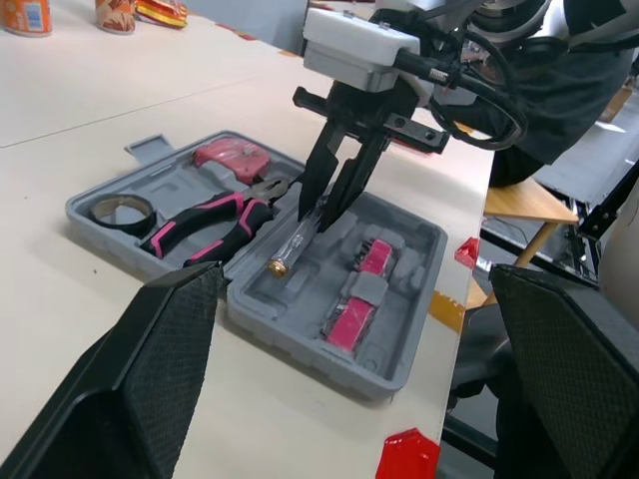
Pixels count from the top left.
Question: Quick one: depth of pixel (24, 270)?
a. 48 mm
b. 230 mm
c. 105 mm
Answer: b

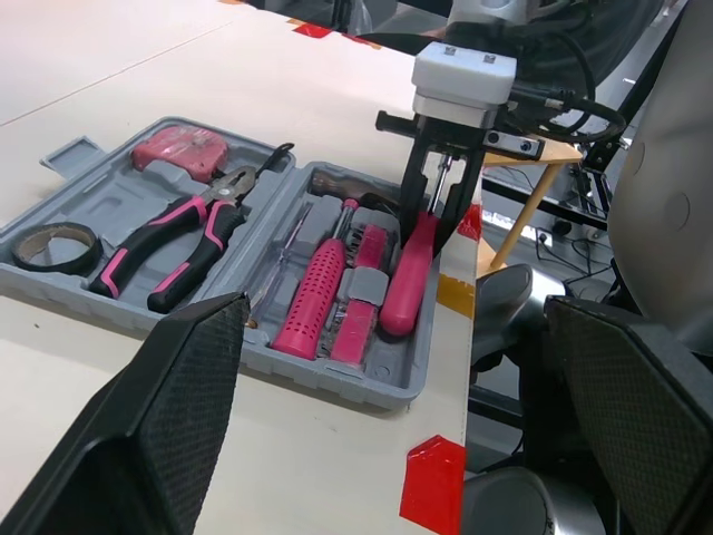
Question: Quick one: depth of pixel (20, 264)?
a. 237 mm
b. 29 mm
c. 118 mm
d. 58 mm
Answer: a

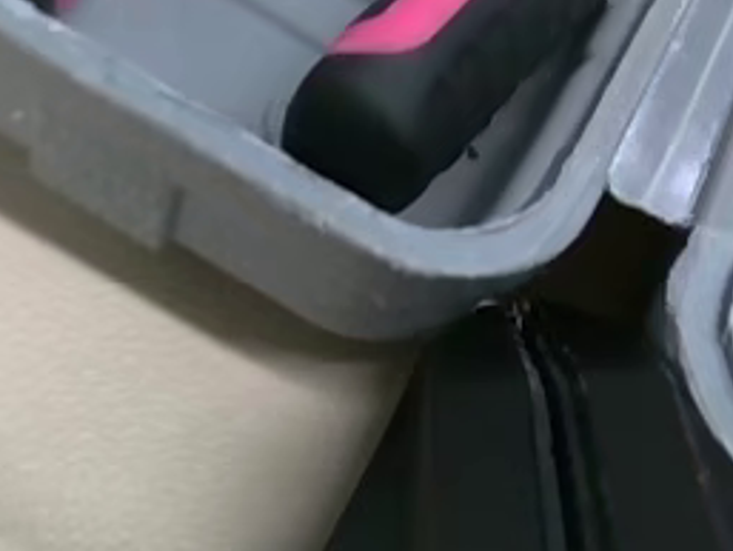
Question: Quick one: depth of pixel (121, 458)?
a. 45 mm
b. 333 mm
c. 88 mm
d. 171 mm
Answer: c

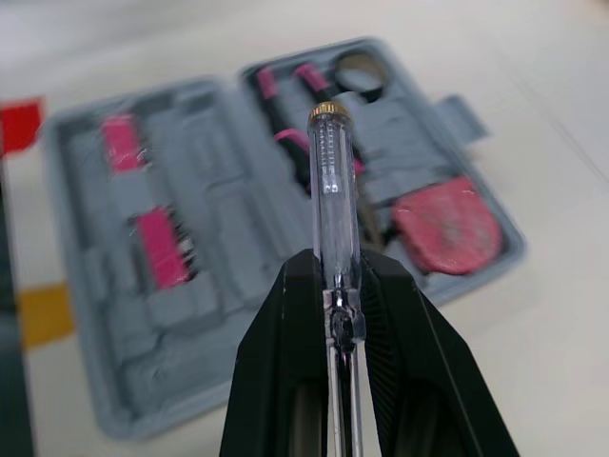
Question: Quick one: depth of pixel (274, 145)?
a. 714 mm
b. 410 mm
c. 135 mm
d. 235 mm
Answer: d

